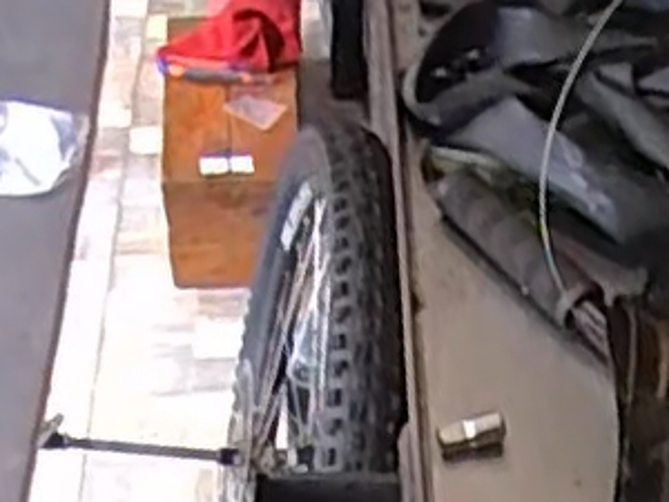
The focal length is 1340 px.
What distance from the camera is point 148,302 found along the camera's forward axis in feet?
6.553

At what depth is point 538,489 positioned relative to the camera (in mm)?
711

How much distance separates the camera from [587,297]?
0.782m

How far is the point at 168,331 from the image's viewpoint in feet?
6.468

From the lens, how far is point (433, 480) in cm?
73.5

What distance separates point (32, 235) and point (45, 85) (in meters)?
0.349

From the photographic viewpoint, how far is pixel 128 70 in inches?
92.46

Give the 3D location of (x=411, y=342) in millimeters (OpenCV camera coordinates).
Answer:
(46, 54, 793)

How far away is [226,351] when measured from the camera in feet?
6.358

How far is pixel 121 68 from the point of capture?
7.749ft

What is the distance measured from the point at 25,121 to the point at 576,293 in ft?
5.011

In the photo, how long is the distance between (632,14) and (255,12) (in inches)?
44.10

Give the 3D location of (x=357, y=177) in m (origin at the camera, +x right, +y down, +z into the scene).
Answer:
(0.021, -0.064, 1.185)

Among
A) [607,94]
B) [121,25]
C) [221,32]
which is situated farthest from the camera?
[121,25]

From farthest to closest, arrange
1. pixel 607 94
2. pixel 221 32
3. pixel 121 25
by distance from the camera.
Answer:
pixel 121 25 → pixel 221 32 → pixel 607 94

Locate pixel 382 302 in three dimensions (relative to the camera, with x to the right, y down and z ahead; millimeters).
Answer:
(39, 41, 1072)

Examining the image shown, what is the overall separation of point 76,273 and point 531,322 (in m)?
1.320

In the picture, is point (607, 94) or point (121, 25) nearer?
point (607, 94)

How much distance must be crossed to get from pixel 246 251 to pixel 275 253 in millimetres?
408

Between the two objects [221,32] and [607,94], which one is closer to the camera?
[607,94]

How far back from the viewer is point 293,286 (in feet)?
4.884

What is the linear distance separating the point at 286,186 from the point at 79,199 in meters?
0.716

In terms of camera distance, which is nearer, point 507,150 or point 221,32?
point 507,150
